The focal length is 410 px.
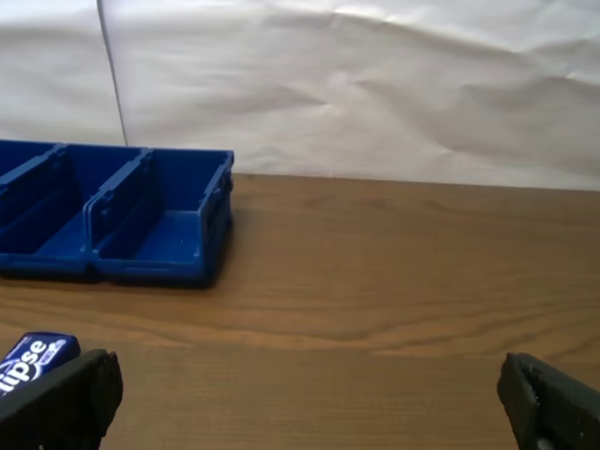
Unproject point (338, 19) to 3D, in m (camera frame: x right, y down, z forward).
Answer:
(0.048, -0.254, 0.504)

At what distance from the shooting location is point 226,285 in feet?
1.25

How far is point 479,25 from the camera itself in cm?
49.3

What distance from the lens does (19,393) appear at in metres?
0.07

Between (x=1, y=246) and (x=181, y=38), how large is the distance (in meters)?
0.33

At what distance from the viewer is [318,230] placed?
468 mm

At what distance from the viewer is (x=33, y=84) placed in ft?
1.90

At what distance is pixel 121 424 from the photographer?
259 millimetres

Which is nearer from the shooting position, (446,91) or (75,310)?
(75,310)

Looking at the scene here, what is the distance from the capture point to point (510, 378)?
0.296 feet

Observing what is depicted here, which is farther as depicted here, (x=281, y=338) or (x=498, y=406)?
(x=281, y=338)

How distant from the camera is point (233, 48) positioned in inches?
20.90

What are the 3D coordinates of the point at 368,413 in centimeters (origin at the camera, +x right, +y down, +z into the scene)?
(4.6, 12.6, 26.9)

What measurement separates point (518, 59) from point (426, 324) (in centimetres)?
37.9

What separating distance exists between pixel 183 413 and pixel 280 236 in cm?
22.2

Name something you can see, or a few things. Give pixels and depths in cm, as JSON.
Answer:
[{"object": "tray", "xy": [166, 244], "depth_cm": 43.4}, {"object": "blue packet", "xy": [19, 370], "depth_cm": 26.1}]

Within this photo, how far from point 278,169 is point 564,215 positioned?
393mm
